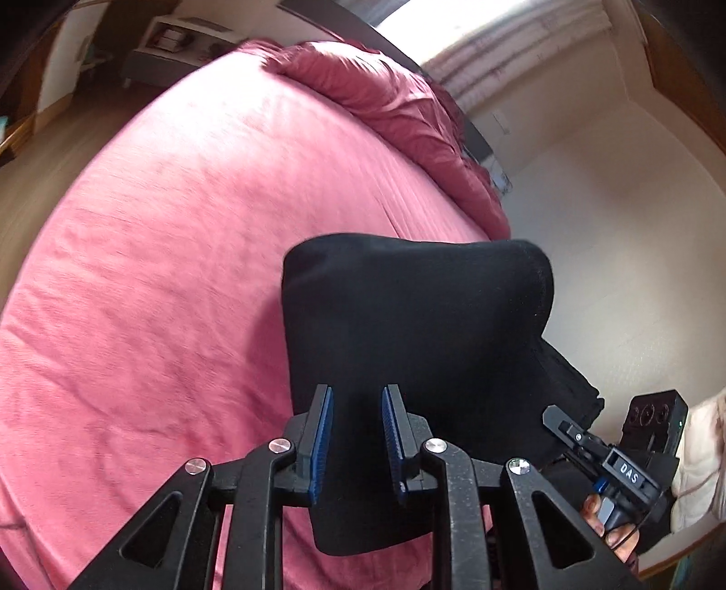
1. Are the camera and the spot at pixel (194, 444) separated by more than 0.06 meters?
(A) No (B) Yes
B
2. Are the camera and the spot at pixel (306, 119) separated by more than 1 meter?
(A) No (B) Yes
A
3. Are the camera and the spot at pixel (177, 385) separated by more than 0.4 meters?
(A) Yes (B) No
B
4. Are the camera and the spot at pixel (226, 246) separated by more than 0.1 meters?
(A) No (B) Yes
B
5. Are the camera and the spot at pixel (523, 113) separated by more than 1.1 meters?
(A) No (B) Yes
B
6. Are the camera and the spot at pixel (139, 448) separated by more than 0.051 meters?
(A) Yes (B) No
A
7. Depth reading at the spot at pixel (409, 126)?
(A) 1.908 meters (B) 2.748 meters (C) 0.921 meters (D) 1.326 meters
C
